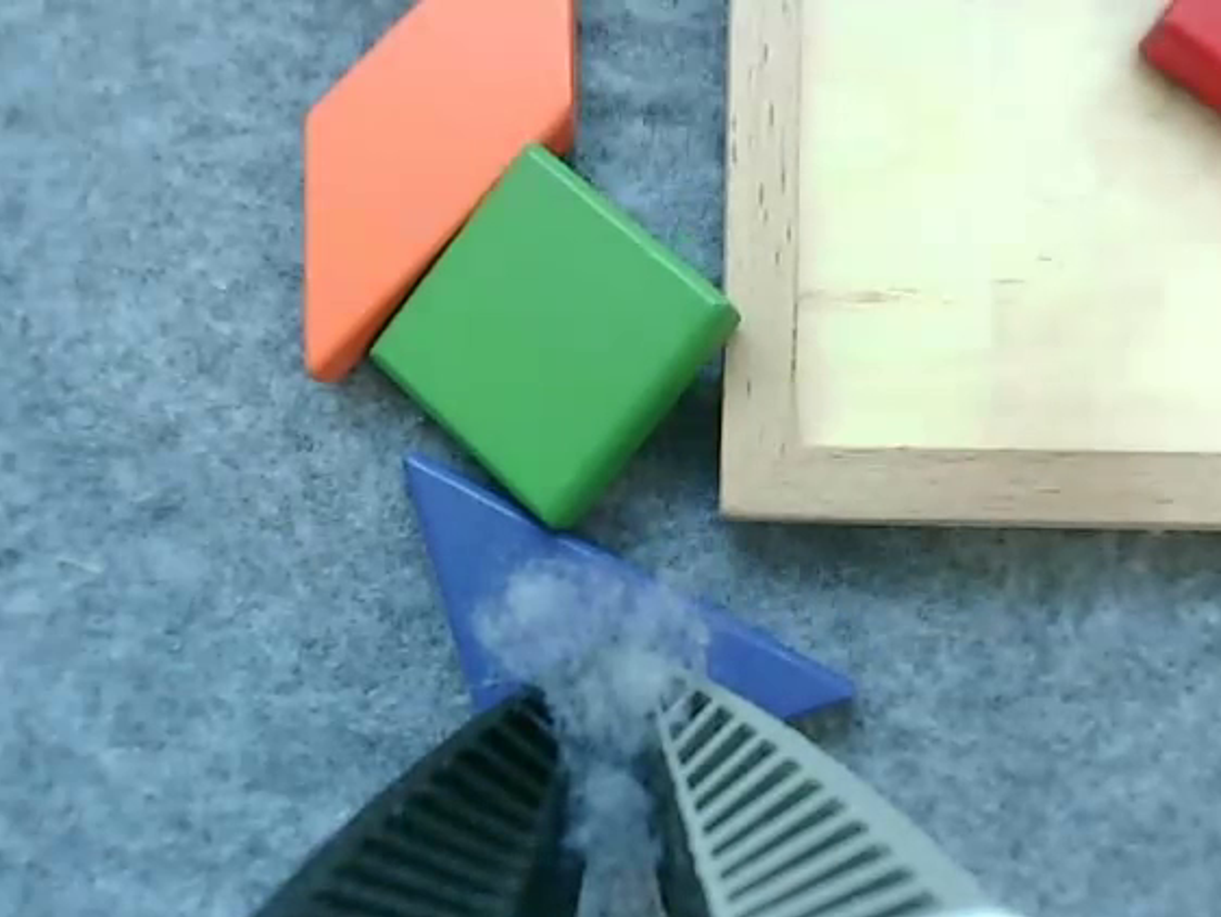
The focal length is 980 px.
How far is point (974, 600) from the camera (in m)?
0.129
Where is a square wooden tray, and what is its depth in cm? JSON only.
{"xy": [1037, 298], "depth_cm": 13.0}
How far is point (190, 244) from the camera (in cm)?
13.5
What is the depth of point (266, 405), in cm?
13.4
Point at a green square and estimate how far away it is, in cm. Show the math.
Location: (550, 337)
Opposite edges: (465, 441), (638, 228)
Size in the image = sqrt((638 - 465)^2 + (441 - 228)^2) = 274 px
True size: about 3.3 cm
Distance from the camera = focal length * true size / size in the image = 980 * 3.3 / 274 = 11.8 cm
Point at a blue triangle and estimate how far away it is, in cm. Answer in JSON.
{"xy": [483, 537], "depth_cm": 12.4}
